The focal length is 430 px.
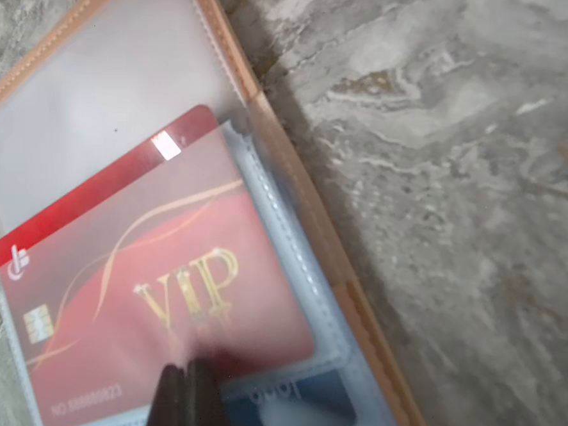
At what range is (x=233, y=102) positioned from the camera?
10.4 cm

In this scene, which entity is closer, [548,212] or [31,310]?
[548,212]

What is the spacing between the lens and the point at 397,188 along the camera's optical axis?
0.333 feet

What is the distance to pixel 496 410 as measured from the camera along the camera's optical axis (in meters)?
0.097

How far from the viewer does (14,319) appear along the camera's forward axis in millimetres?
119

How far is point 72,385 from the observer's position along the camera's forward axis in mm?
113

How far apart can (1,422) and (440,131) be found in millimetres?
160

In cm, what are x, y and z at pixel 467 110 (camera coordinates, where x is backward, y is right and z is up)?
(-9.7, 3.6, 2.1)

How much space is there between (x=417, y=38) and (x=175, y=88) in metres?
0.059

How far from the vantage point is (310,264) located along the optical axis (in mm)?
93

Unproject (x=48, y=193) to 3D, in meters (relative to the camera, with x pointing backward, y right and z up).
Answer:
(-0.122, -0.074, 0.005)

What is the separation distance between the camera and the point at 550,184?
0.307ft

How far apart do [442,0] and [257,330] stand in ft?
0.254

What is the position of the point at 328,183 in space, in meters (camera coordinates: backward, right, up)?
(-0.106, 0.009, 0.007)

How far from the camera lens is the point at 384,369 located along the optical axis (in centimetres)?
9.8

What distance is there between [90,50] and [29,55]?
4.1 centimetres

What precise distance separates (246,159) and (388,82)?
0.036 m

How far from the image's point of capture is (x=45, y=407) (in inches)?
4.62

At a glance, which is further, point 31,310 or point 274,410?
point 31,310

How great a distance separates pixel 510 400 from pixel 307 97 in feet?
0.223
